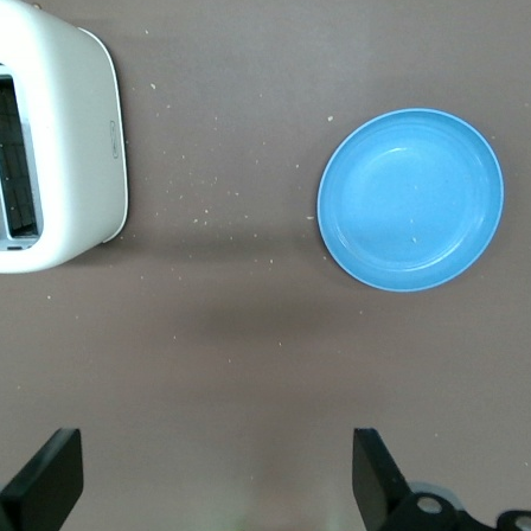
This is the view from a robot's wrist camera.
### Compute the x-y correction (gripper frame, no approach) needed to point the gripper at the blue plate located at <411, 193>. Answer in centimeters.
Right 19.1 centimeters, up 11.0 centimeters.

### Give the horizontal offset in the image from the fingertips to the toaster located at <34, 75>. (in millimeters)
Left 155 millimeters.

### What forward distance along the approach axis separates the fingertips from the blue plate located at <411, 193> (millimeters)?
357 millimeters.

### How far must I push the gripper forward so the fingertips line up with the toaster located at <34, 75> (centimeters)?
20.5 centimeters.

